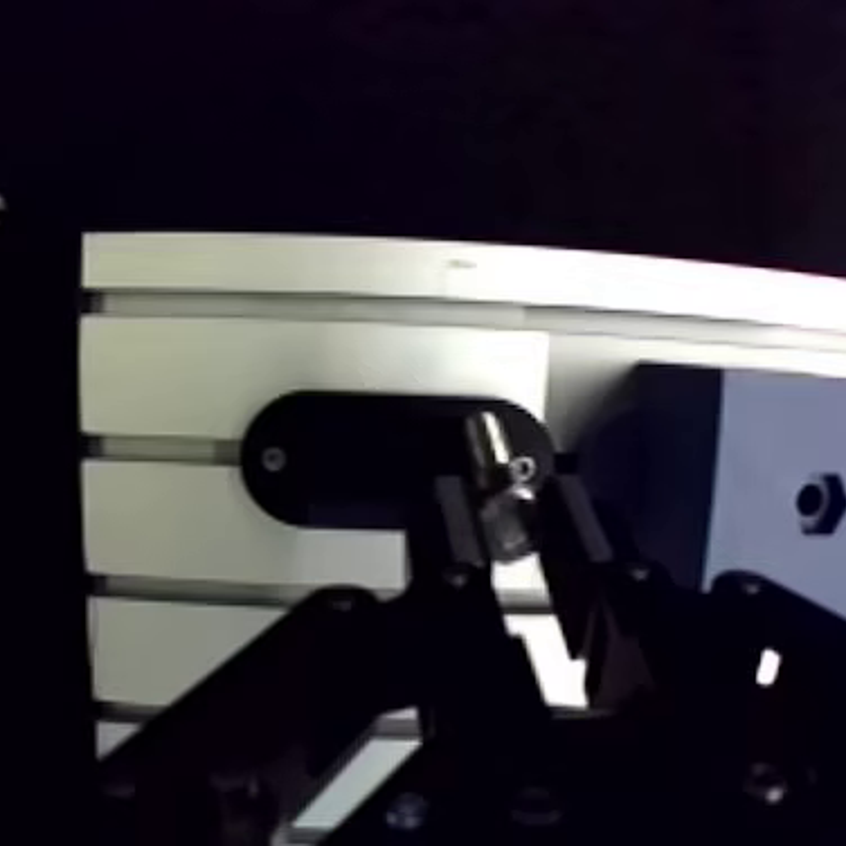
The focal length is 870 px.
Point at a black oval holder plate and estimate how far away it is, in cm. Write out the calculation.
Pixel: (347, 453)
Edge pixels: (241, 457), (551, 467)
Size in the image = √((551 - 241)² + (467 - 457)²) = 310 px
True size ≈ 10.2 cm
Distance from the camera = focal length · true size / size in the image = 870 · 10.2 / 310 = 28.6 cm
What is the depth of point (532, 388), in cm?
28.9
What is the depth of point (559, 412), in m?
0.29
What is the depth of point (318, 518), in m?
0.28
